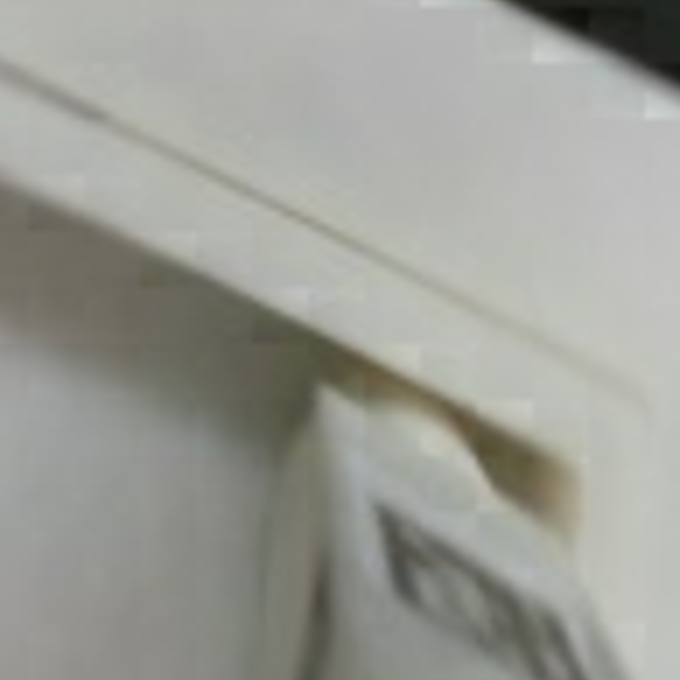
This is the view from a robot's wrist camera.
does the spot at <424, 445> sit further than 2 in away from the lens Answer: yes
does the spot at <185, 529> sit further than 10 in away from the lens Answer: no
does the spot at <669, 585> sit further than 10 in away from the lens Answer: no
